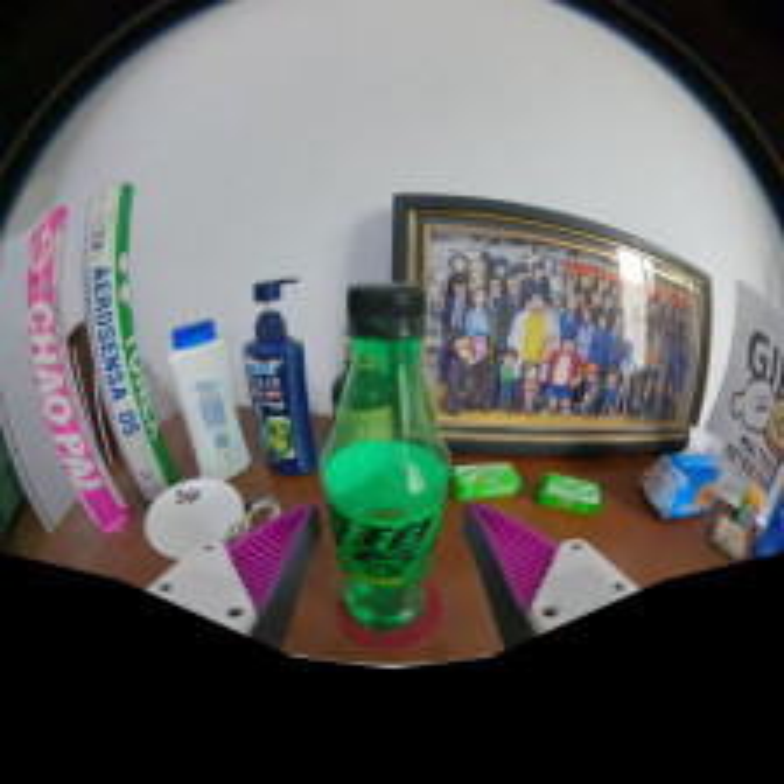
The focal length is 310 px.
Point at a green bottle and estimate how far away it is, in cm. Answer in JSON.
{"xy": [386, 460], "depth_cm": 11.8}
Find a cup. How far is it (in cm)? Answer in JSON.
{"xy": [180, 519], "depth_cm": 20.3}
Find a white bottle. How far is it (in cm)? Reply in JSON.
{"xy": [201, 362], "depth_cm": 29.7}
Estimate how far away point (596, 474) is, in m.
0.368
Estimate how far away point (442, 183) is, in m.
0.376
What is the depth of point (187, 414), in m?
0.304
